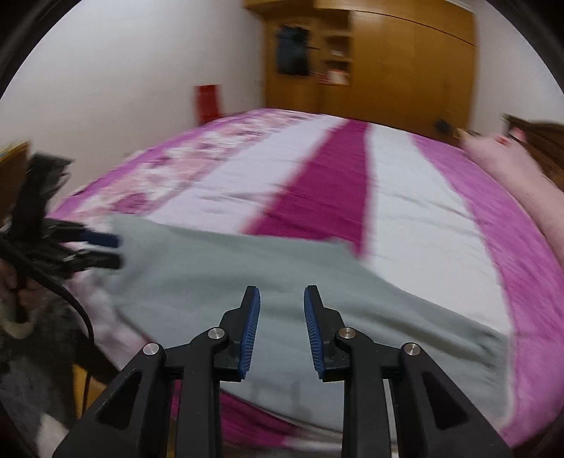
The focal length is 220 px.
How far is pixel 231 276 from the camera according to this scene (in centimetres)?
25.4

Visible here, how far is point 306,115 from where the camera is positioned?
124.6cm

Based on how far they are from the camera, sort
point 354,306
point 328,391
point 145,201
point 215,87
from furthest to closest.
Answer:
point 215,87 > point 145,201 > point 354,306 > point 328,391

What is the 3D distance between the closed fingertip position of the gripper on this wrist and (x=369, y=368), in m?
0.077

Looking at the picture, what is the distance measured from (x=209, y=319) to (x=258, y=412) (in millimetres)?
109

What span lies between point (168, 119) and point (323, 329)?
2.246 metres

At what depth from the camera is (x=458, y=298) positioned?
22.5 cm

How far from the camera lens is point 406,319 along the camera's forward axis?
20.2 cm

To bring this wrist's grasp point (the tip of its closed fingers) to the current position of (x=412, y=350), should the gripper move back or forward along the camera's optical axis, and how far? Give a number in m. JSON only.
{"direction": "back", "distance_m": 0.066}

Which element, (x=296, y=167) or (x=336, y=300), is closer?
(x=336, y=300)

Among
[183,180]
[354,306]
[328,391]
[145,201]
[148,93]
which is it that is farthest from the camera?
[148,93]

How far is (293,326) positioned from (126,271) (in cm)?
24.4

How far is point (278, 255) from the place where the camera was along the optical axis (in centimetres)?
27.0

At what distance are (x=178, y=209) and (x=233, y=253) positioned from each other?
18.1 cm

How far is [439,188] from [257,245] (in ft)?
1.767

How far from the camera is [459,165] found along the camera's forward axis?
73.8cm

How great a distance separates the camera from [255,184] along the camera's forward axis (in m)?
0.448

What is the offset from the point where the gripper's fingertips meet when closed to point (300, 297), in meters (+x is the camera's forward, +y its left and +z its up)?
(0.103, -0.018, -0.030)

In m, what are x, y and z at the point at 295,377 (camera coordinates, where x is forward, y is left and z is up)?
(0.165, -0.011, -0.125)

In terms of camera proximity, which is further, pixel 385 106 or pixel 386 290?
pixel 385 106

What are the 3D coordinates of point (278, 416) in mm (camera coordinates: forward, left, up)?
(136, 4, -152)

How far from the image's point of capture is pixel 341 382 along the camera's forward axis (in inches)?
6.25

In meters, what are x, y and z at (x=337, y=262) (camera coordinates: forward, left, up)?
(0.262, -0.067, -0.031)

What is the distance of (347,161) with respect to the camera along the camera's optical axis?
1.901 feet

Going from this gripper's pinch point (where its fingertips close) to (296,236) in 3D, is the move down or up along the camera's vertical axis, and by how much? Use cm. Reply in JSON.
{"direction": "up", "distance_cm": 3.7}

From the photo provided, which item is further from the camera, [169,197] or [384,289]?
[169,197]

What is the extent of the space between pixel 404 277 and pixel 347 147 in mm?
576
